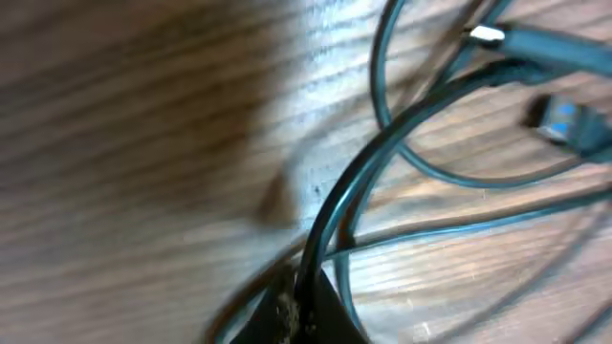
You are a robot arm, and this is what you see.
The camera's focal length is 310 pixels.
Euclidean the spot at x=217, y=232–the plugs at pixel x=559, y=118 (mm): 119
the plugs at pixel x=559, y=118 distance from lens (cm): 10.1
